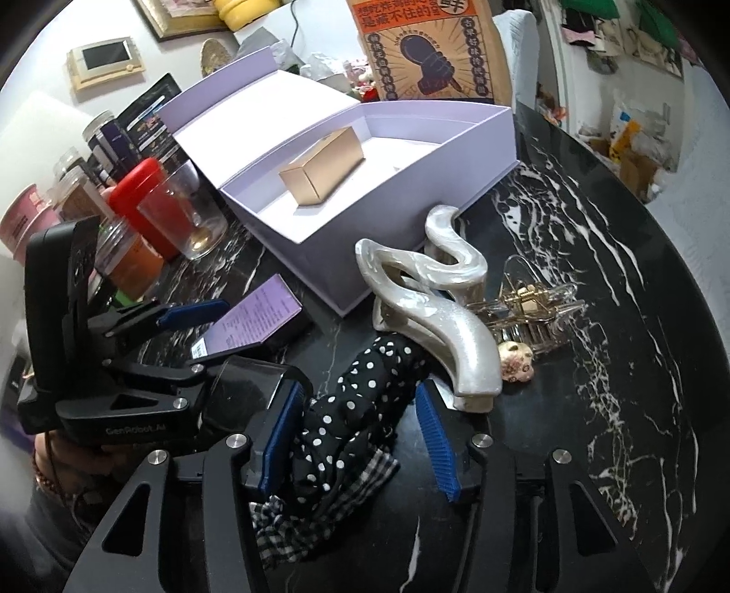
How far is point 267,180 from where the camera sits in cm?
29.7

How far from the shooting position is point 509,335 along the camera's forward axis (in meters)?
0.11

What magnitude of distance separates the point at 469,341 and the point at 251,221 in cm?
21.0

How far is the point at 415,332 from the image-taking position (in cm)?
12.6

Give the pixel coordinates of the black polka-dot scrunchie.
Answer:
(361, 402)

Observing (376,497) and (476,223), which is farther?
(476,223)

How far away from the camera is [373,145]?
1.050ft

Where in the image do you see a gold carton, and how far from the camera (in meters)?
(322, 167), 0.249 meters

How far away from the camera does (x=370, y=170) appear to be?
10.84 inches

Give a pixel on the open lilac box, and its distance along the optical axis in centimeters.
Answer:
(411,201), 15.7 centimeters

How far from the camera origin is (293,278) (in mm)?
211

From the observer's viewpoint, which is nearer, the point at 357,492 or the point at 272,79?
the point at 357,492

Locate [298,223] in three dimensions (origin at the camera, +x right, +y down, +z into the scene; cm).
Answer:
(-5.8, -8.4, 25.6)

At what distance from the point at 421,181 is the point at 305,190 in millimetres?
141

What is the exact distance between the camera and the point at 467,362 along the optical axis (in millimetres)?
95

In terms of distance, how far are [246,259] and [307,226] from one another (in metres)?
0.07

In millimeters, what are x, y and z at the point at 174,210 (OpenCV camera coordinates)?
(-208, -113, 251)

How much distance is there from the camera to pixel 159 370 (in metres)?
0.12

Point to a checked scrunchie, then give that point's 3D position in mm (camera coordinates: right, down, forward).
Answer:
(320, 507), at (-15, 72, 85)

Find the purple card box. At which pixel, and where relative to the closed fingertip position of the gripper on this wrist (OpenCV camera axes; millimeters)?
(256,319), offset (-68, -31, 45)

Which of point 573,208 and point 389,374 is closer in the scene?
point 389,374

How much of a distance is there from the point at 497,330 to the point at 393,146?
281mm
